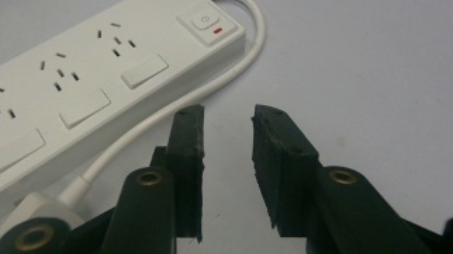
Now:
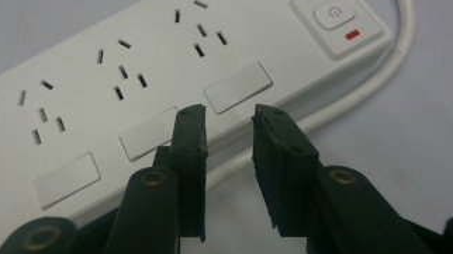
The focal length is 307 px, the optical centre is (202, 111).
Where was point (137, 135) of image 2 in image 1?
[72, 111]
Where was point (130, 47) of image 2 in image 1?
[65, 56]
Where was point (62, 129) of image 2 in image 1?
[13, 117]
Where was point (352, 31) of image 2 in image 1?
[217, 29]
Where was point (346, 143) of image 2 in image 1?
[230, 105]
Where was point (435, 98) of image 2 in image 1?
[284, 69]
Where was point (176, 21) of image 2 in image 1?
[99, 37]
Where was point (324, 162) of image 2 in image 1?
[216, 119]
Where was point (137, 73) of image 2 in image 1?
[71, 72]
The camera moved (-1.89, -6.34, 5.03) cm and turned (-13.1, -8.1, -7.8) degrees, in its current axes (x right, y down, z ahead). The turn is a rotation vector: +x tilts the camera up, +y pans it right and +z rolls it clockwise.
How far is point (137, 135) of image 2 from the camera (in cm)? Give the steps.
In image 1: (72, 111)
Lens distortion: small
Corrected for the turn = (72, 111) rotated by (13.1, 8.1, 7.8) degrees = (123, 27)
Shift in y = 27 − 135 = -108 px
Pixels from centre = 27 − 111 = -84 px
Depth = (focal length × move down − pixels from centre × move ahead) ÷ shift = (307 × (-6.34) − (-84) × 5.03) ÷ (-108) = (-1946.38 − (-422.52)) ÷ (-108) = -1523.86 ÷ (-108) = 14.1 cm
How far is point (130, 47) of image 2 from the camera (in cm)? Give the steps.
In image 1: (65, 56)
Lens distortion: small
Corrected for the turn = (65, 56) rotated by (13.1, 8.1, 7.8) degrees = (120, -32)
Shift in y = -32 − 47 = -79 px
Pixels from centre = -32 − 111 = -143 px
Depth = (focal length × move down − pixels from centre × move ahead) ÷ shift = (307 × (-6.34) − (-143) × 5.03) ÷ (-79) = (-1946.38 − (-719.29)) ÷ (-79) = -1227.09 ÷ (-79) = 15.5 cm
